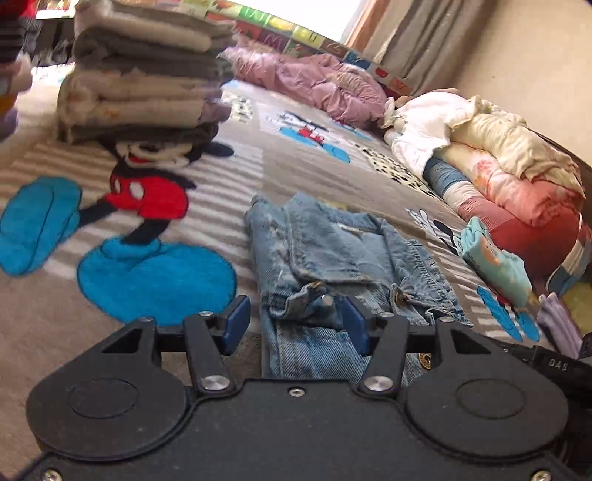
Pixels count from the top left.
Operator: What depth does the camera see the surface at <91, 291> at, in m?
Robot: 0.134 metres
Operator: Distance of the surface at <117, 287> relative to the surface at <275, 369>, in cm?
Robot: 11.1 centimetres
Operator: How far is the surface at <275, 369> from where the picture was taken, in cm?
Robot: 14.2 centimetres
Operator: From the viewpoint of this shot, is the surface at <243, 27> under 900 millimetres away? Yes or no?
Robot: no
